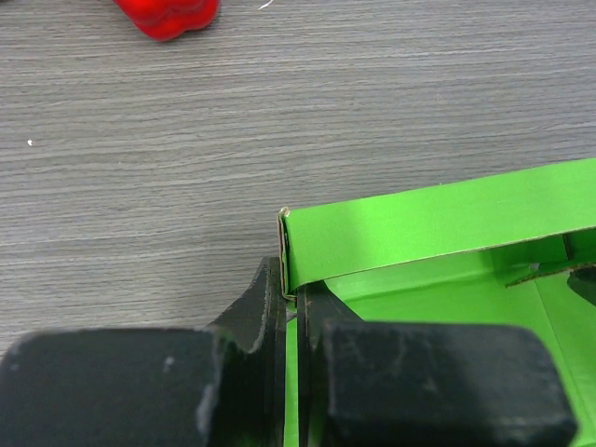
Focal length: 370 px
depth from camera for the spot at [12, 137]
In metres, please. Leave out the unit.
0.189
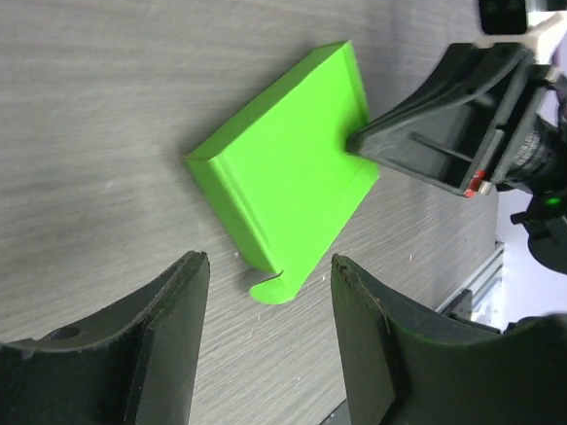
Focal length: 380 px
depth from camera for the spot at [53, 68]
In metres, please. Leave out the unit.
0.143
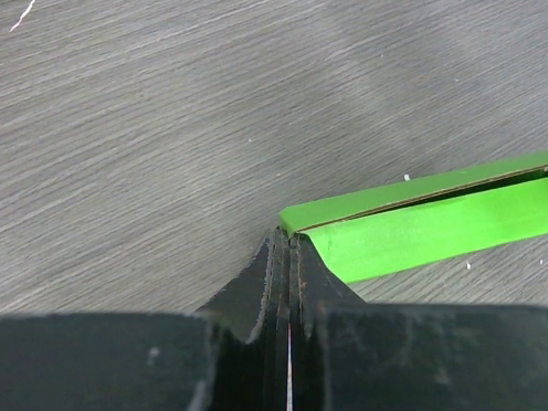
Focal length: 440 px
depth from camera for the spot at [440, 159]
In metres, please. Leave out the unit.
0.261
